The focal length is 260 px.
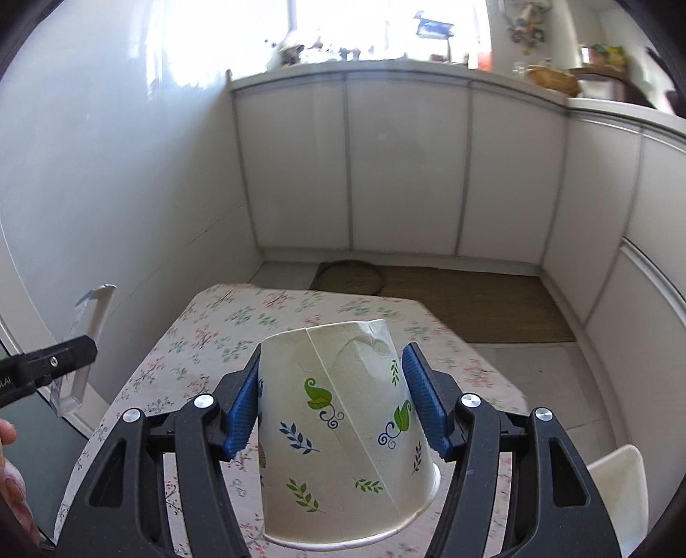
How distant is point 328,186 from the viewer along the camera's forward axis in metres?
0.873

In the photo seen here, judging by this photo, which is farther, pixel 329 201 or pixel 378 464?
pixel 329 201

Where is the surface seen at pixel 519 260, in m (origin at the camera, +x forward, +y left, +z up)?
(0.884, -0.731, 0.095)

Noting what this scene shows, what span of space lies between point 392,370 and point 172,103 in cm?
78.1

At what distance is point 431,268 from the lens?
3.321ft

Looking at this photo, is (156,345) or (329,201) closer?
(156,345)

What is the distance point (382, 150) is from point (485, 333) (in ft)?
2.180

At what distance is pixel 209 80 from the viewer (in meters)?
0.574

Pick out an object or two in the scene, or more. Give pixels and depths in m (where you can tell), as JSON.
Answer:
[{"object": "cluttered counter", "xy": [549, 82]}, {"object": "upside-down white paper cup", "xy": [339, 425], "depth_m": 0.075}, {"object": "round woven mat", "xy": [350, 277], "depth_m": 1.002}, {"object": "brown mat", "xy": [472, 305], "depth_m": 0.825}, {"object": "white chair", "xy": [622, 494]}, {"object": "table", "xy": [300, 309], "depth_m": 0.444}]

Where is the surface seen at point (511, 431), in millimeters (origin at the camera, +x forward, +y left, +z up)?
(60, -54, -46)

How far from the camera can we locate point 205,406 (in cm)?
6.9

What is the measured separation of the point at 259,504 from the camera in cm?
20.0

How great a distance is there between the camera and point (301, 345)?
0.087 metres

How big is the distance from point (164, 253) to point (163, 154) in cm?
25.6

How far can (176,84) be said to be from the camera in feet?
1.500

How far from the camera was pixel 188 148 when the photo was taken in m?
0.586

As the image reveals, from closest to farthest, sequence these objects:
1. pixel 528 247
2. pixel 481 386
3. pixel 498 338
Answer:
pixel 481 386 → pixel 498 338 → pixel 528 247

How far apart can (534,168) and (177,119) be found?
3.696 ft
